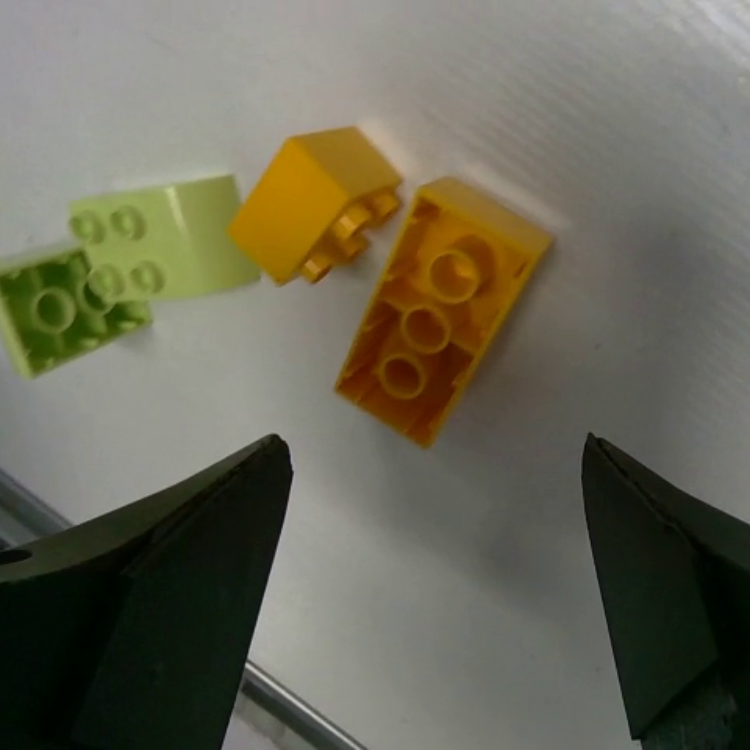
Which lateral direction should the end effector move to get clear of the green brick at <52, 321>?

right

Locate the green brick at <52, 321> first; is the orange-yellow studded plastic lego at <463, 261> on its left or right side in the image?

right

